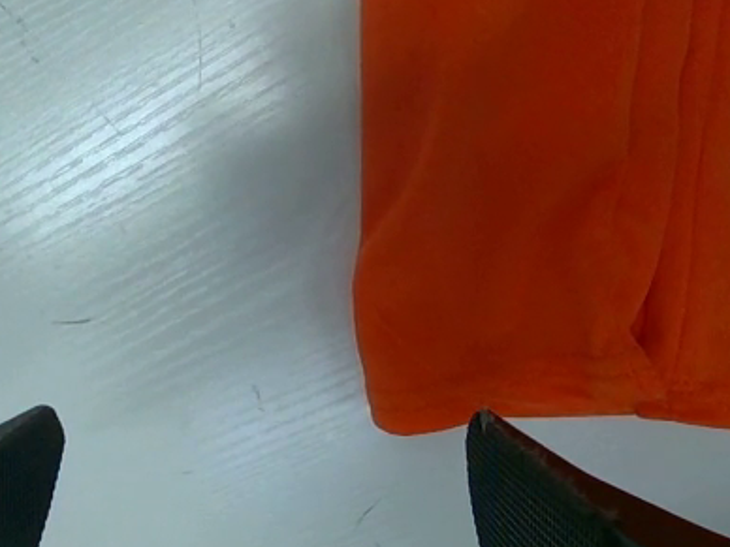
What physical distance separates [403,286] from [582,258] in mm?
56

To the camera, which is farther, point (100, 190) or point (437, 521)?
point (437, 521)

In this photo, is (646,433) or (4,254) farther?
(646,433)

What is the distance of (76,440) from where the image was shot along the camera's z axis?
255 millimetres

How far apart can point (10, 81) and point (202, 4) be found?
0.06 metres

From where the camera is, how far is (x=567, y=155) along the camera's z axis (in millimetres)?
229

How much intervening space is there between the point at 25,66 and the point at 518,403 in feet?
0.63

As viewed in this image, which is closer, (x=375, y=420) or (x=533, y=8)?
(x=533, y=8)

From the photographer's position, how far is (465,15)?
0.719 ft

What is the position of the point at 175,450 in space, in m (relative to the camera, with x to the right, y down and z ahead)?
(-0.068, 0.064, 0.258)

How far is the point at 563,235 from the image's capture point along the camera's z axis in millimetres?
236

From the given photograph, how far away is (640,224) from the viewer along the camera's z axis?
23.4 cm

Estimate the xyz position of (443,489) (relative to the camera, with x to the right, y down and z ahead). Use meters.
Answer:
(0.029, 0.080, 0.270)

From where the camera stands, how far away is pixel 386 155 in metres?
0.23

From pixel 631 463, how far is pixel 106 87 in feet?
0.72

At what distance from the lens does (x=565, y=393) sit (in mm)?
251

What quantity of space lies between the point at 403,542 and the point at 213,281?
0.12m

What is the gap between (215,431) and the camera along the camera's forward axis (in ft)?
0.85

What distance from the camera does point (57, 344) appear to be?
0.804 ft

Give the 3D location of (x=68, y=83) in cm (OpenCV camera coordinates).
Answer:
(-9.1, -5.8, 22.4)
